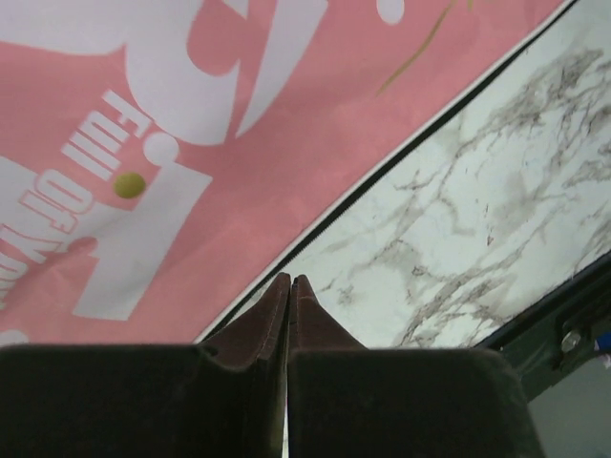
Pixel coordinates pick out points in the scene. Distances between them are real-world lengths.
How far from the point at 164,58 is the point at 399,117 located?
0.364 feet

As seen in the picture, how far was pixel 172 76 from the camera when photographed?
0.140 m

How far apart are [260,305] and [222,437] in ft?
0.198

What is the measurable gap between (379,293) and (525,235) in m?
0.144

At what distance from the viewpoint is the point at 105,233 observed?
0.156 m

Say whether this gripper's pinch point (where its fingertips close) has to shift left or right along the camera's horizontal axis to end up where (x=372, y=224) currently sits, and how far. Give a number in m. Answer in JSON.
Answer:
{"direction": "right", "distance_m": 0.049}

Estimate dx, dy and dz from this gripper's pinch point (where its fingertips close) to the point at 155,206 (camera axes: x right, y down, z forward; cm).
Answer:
(-5.9, -3.0, 1.1)

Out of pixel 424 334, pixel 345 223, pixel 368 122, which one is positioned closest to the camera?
pixel 368 122

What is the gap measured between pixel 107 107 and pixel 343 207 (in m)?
0.137

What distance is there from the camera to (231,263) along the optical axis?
0.194m

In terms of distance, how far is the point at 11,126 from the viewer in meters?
0.129

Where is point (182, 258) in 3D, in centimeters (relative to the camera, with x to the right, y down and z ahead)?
(-6.0, 1.2, 17.9)

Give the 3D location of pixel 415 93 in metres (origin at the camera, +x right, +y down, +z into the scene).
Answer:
(0.054, -0.069, 0.185)

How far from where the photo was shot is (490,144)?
0.849 ft

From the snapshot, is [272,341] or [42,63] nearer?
[272,341]

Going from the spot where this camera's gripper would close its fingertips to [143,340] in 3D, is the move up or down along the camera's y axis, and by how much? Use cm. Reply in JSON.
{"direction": "down", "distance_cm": 3.5}

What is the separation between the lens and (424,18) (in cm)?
17.3

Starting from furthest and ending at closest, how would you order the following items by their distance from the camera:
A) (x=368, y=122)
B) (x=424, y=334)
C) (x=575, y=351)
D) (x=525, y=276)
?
(x=575, y=351) > (x=525, y=276) > (x=424, y=334) > (x=368, y=122)

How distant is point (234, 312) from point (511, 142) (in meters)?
0.223

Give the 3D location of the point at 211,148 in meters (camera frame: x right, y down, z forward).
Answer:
(-0.041, -0.036, 0.158)

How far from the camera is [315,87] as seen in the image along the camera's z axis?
171 mm

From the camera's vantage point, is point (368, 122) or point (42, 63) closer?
point (42, 63)

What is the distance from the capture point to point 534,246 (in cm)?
32.5

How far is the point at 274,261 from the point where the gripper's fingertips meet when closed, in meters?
0.057

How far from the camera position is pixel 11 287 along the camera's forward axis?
14.7cm

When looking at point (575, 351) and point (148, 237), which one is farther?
point (575, 351)

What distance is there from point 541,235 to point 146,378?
36.4 centimetres
